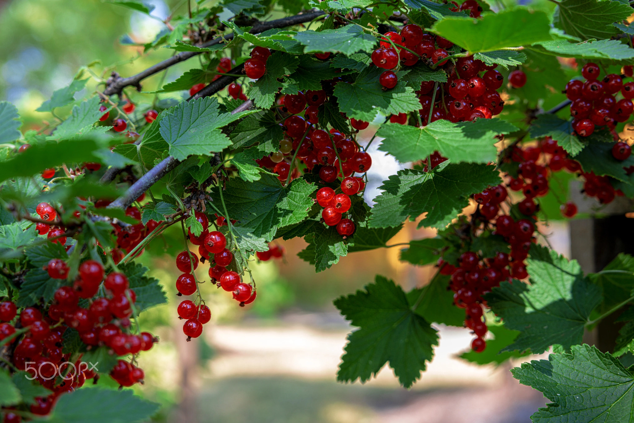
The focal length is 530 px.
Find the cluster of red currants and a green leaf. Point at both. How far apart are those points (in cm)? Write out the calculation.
Cluster of red currants: pixel (339, 205), depth ≈ 23.7 cm
Green leaf: pixel (445, 139), depth ≈ 21.7 cm
Gap in the image plane ≈ 5.1 cm
Depth gap = 23.7 - 21.7 = 2.0 cm
Straight-line distance = √(gap in the image plane² + depth gap²) = √(5.1² + 2.0²) = 5.5 cm
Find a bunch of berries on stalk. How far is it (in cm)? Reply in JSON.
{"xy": [460, 80], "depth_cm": 23.7}
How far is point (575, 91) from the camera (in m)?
0.302
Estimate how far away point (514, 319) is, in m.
0.300
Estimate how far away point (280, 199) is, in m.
0.248
